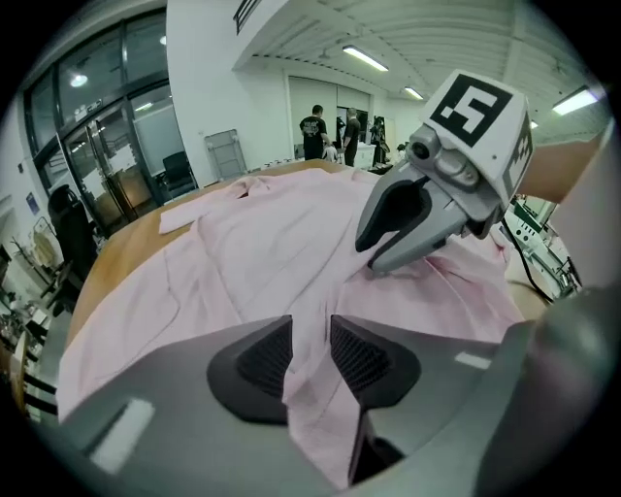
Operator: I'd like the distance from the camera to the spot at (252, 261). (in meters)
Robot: 0.182 m
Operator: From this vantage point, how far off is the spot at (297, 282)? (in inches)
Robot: 6.3 in
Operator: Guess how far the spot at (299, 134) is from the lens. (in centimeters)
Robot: 329.5 cm
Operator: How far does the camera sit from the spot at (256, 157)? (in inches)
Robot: 115.6 in
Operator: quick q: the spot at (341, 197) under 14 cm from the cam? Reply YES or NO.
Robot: NO
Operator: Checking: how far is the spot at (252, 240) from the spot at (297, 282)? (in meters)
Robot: 0.101 m
